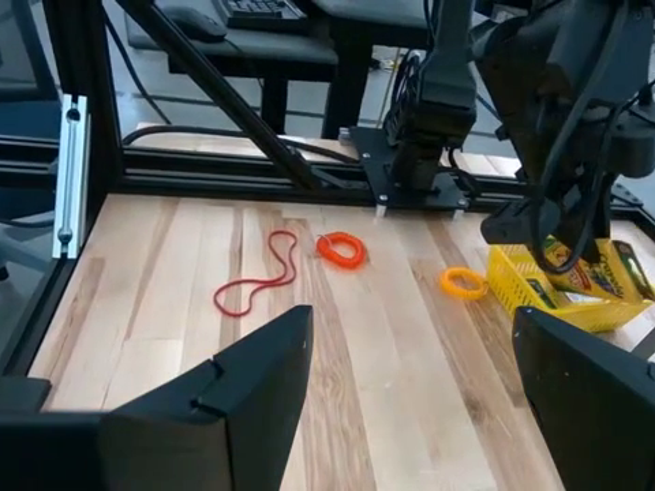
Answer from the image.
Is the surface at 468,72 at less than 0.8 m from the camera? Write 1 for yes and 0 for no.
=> 1
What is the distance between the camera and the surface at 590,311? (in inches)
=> It's 15.3 in away.
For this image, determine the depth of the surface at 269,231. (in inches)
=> 19.4 in from the camera.
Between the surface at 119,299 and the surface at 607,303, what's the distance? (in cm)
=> It's about 43.6 cm.
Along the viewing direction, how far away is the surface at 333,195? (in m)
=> That's 0.545 m.
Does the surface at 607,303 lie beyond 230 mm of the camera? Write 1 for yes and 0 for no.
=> 1
